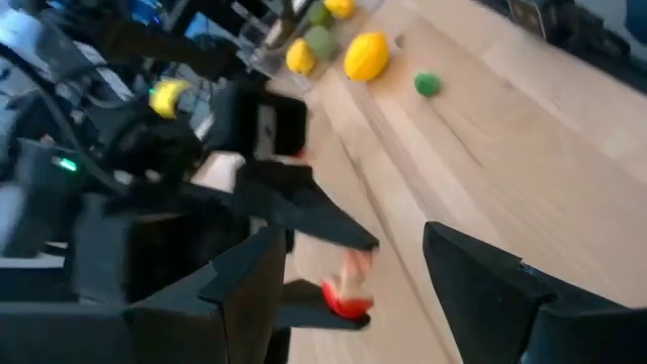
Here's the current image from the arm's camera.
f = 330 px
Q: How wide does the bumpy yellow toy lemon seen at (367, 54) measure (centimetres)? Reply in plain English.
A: In reality, the bumpy yellow toy lemon seen at (367, 54) is 5.7 cm wide.
